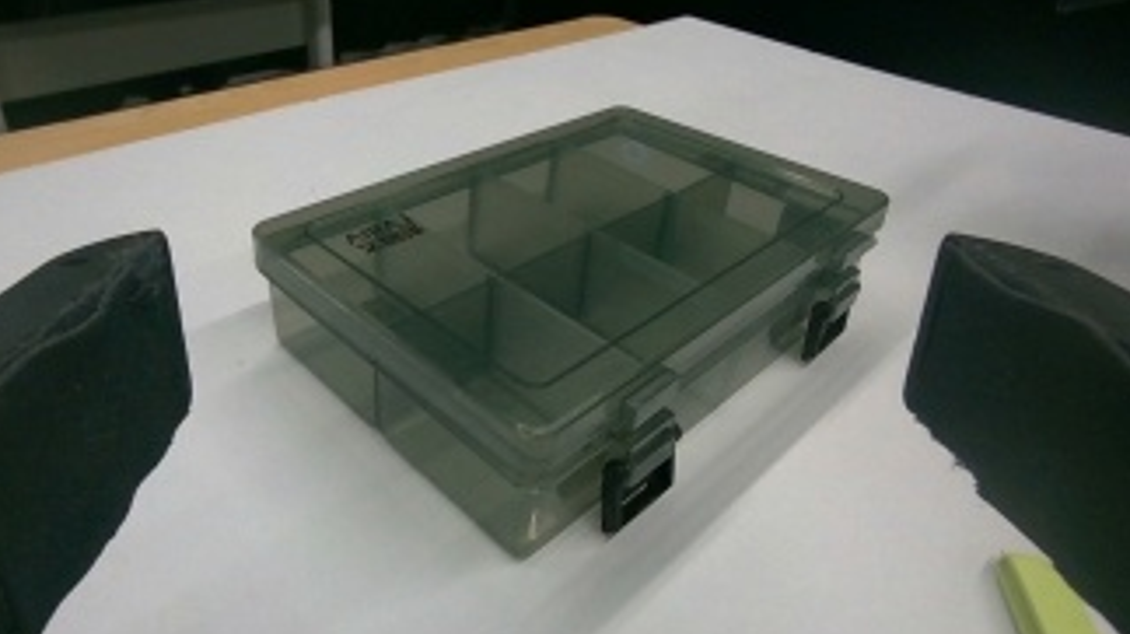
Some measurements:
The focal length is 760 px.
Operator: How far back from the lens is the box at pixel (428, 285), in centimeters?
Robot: 23.5 cm
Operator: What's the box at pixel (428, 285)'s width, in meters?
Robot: 0.193 m
